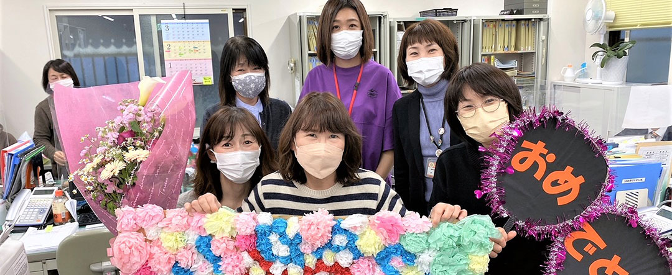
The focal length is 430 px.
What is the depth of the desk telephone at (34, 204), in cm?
242.6
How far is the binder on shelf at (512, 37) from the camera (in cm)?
525.4
